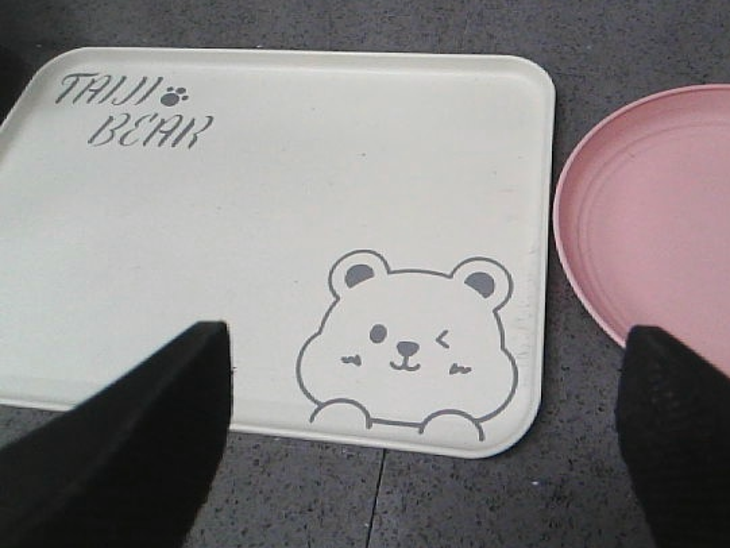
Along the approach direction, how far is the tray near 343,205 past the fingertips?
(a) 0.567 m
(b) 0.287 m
b
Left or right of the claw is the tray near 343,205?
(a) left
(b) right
a
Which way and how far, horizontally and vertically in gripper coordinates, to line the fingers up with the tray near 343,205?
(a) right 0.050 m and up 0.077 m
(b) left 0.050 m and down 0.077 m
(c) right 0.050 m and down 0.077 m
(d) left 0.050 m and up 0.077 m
b
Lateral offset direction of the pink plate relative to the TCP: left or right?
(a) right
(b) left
a
